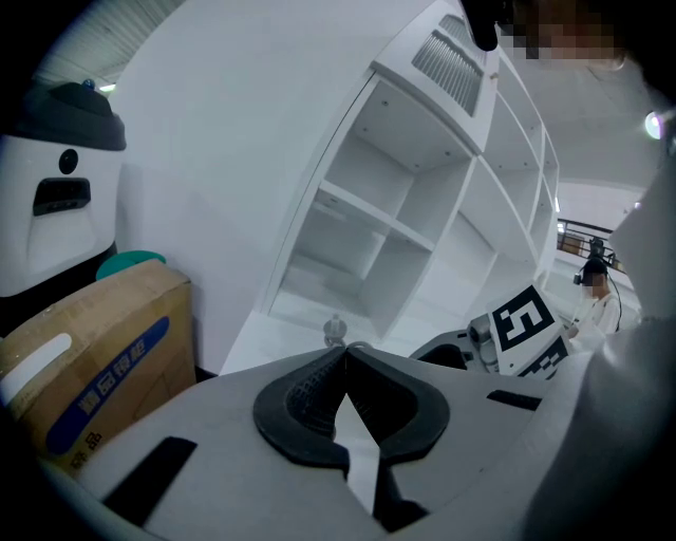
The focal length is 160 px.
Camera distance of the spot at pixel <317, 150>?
204 mm
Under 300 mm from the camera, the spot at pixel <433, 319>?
no
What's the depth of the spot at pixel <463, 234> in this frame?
589 mm
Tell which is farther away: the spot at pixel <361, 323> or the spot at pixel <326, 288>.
the spot at pixel <326, 288>
